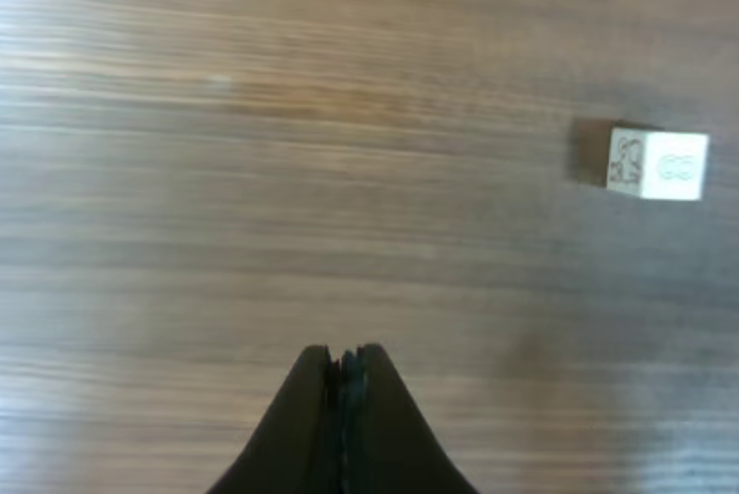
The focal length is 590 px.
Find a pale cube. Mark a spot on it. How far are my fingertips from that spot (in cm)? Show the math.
Where the fingertips would meet: at (341, 377), depth ~ 9.5 cm
Pale cube: at (658, 160), depth ~ 25.9 cm
Ahead = object depth - fingertip depth = 25.9 - 9.5 = 16.4 cm
Right of the fingertips ~ 13.9 cm
Down from the fingertips ~ -3.8 cm
Total distance = sqrt(ahead**2 + right**2 + down**2) = sqrt(16.4**2 + 13.9**2 + (-3.8)**2) = 21.8 cm
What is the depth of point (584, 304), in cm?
29.8
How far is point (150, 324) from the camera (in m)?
0.28
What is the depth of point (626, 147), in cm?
27.4
